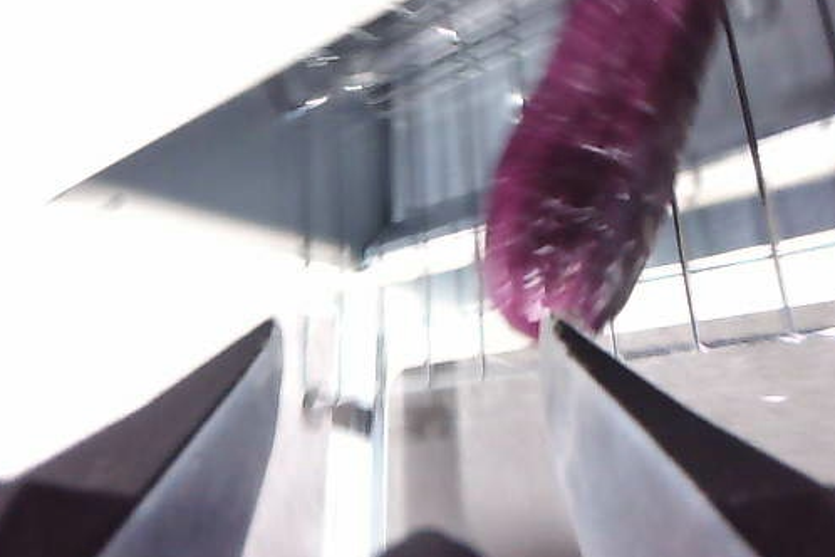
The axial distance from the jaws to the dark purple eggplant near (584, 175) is 63 millimeters.
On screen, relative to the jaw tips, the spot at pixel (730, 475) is lower.
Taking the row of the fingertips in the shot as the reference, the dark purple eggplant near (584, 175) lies above it.
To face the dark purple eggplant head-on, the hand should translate 39 millimeters right and 11 millimeters up.
